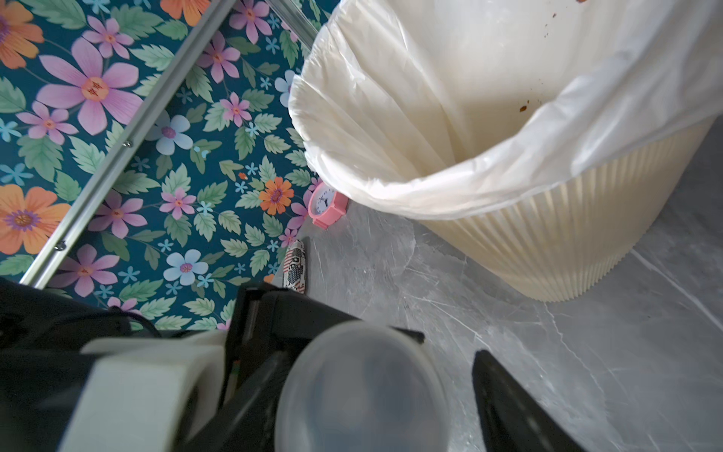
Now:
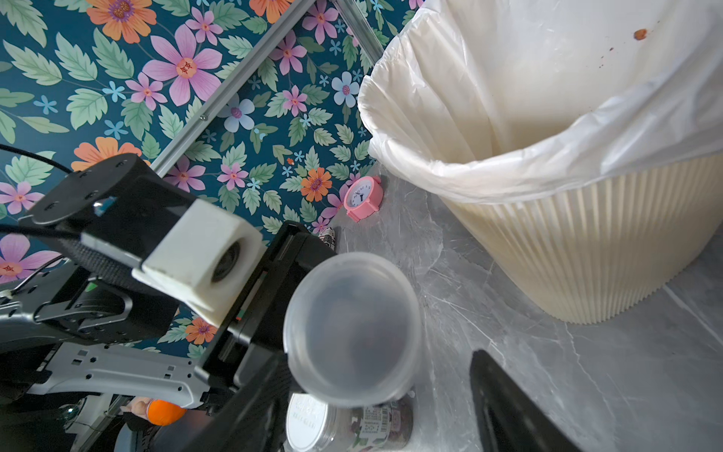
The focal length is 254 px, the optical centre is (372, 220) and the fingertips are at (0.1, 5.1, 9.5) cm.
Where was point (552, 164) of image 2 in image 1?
[513, 173]
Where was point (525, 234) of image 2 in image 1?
[492, 240]
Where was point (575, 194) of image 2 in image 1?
[543, 196]
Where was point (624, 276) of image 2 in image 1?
[595, 254]
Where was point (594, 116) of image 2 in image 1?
[557, 107]
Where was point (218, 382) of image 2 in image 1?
out of view
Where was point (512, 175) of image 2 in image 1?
[465, 191]
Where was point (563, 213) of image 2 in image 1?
[532, 215]
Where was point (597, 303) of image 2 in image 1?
[572, 279]
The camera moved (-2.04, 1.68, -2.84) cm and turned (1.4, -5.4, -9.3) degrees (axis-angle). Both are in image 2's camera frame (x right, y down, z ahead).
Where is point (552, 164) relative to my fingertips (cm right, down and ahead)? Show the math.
In image 1: (513, 173)
Lens distortion: small
With the camera's turn undone = (513, 173) rotated by (-1.4, 5.4, 9.3) degrees = (551, 203)
Parallax in y = 203 - 164 = 39 px
Pixels from centre = 203 - 220 = -17 px
Depth = (focal length * move down - pixels from centre * move ahead) / parallax = (254 * 1.68 - (-17) * (-2.84)) / 39 = (426.72 - 48.28) / 39 = 378.44 / 39 = 9.7 cm
Right of the camera = (x - centre x) * depth / focal length = (552 - 372) * 9.7 / 254 = 6.9 cm
Down from the camera = (y - centre y) * depth / focal length = (164 - 220) * 9.7 / 254 = -2.1 cm
From the fingertips = (right, down, depth) - fingertips = (6.9, -2.1, 9.7) - (0.1, 5.1, 9.5) = (6.8, -7.2, 0.2) cm
If I closed now, would that point be between the fingertips? no
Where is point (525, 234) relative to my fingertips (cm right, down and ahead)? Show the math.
In image 1: (492, 240)
Lens distortion: small
With the camera's turn undone = (492, 240) rotated by (-1.4, 5.4, 9.3) degrees = (517, 270)
Parallax in y = 270 - 234 = 36 px
Pixels from centre = 270 - 220 = 50 px
Depth = (focal length * move down - pixels from centre * move ahead) / parallax = (254 * 1.68 - 50 * (-2.84)) / 36 = (426.72 - (-142)) / 36 = 568.72 / 36 = 15.8 cm
Right of the camera = (x - centre x) * depth / focal length = (525 - 372) * 15.8 / 254 = 9.5 cm
Down from the camera = (y - centre y) * depth / focal length = (234 - 220) * 15.8 / 254 = 0.9 cm
From the fingertips = (right, down, depth) - fingertips = (9.5, 0.9, 15.8) - (0.1, 5.1, 9.5) = (9.4, -4.2, 6.3) cm
If I closed now, would that point be between the fingertips? no
